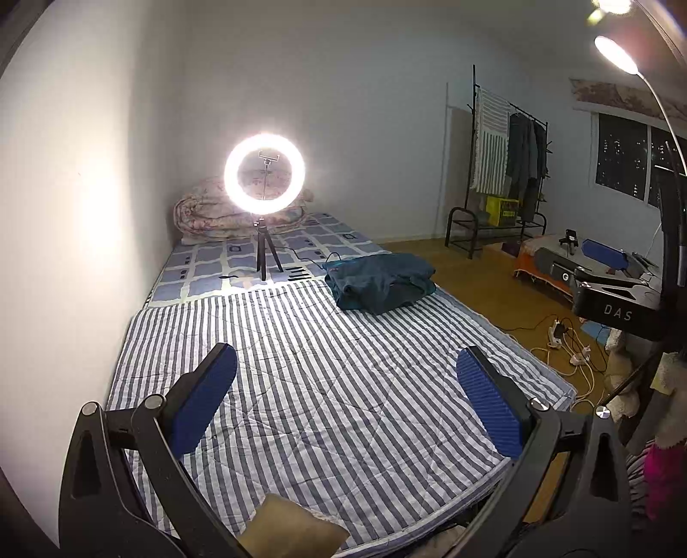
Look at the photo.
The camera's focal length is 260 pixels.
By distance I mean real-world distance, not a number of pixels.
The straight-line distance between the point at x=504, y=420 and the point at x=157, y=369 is 24.8in.
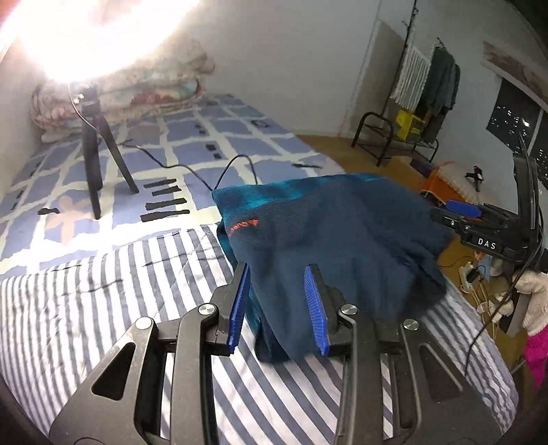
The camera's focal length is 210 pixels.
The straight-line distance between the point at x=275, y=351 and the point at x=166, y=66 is 32.7in.
